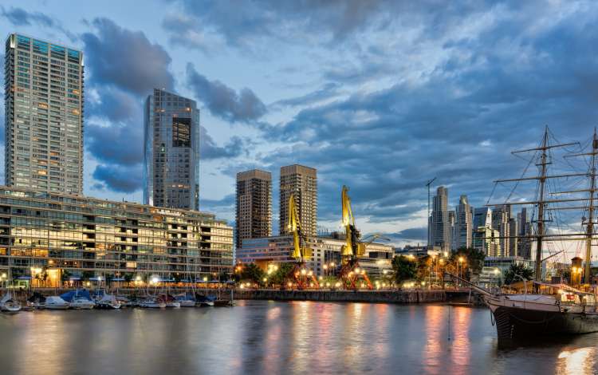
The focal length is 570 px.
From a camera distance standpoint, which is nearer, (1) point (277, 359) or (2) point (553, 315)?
(1) point (277, 359)

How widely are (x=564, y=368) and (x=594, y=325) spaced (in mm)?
29234

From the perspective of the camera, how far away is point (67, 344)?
213 ft

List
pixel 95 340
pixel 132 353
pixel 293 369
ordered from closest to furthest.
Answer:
1. pixel 293 369
2. pixel 132 353
3. pixel 95 340

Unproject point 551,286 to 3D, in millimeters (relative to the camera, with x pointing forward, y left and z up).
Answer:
(77062, -34306, -13386)

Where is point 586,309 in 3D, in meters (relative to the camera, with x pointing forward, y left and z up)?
(73.81, -37.43, -15.83)

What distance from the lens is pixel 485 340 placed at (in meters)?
70.3

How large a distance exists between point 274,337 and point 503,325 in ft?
93.1

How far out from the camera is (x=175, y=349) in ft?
206

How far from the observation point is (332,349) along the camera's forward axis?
6222cm

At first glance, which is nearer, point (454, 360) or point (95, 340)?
point (454, 360)

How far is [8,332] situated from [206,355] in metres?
36.3

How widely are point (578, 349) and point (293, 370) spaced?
3361cm

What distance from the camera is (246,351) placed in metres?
61.1

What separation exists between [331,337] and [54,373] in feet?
124

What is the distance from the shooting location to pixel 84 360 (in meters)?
54.0

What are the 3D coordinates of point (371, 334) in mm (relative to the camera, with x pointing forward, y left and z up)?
(78438, -10095, -20355)

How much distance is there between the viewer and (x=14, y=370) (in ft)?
157

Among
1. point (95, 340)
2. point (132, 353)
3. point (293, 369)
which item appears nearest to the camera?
point (293, 369)

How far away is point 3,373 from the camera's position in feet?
154

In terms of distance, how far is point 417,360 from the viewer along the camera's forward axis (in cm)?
5531

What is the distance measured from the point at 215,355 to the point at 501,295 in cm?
3330
